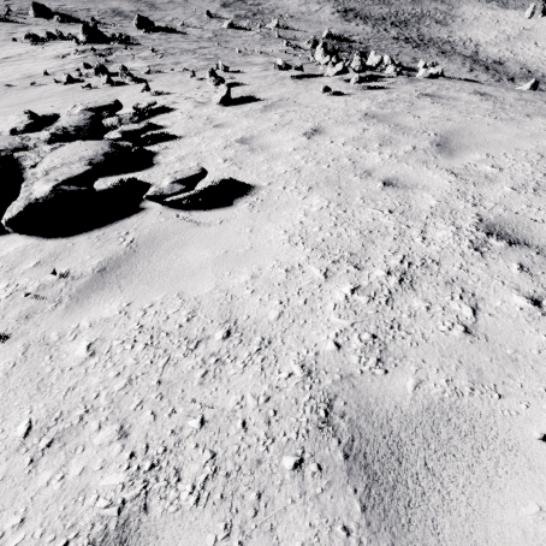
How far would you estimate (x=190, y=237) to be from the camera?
361cm

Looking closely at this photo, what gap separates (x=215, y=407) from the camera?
1.96 meters

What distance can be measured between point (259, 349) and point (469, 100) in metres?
6.95

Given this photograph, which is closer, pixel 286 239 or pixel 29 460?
pixel 29 460

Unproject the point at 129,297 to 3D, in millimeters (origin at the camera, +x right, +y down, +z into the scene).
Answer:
(-1054, 189, 2934)

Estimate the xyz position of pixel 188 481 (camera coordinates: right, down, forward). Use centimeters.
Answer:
(-36, 90, 165)

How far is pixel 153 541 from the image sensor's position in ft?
4.84

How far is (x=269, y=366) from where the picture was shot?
2136 millimetres

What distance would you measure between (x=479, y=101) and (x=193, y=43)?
1289 inches

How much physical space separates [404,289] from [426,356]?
2.03 feet

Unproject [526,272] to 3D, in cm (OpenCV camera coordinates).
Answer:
(171, 0, 247)

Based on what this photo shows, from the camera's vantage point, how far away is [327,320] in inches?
93.7

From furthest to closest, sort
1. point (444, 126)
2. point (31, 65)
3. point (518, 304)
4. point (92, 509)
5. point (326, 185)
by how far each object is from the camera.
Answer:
1. point (31, 65)
2. point (444, 126)
3. point (326, 185)
4. point (518, 304)
5. point (92, 509)

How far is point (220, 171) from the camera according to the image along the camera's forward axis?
500cm

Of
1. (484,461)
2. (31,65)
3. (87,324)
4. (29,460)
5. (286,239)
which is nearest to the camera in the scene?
(484,461)

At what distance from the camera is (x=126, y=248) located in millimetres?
3594

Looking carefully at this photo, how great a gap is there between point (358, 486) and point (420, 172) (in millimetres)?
3554

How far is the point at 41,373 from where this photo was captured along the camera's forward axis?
7.83 ft

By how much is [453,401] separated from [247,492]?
1035 millimetres

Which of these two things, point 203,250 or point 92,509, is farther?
point 203,250

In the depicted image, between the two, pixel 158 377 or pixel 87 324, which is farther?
pixel 87 324

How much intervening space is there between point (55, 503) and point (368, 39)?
60184 mm

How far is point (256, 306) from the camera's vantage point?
8.58 feet
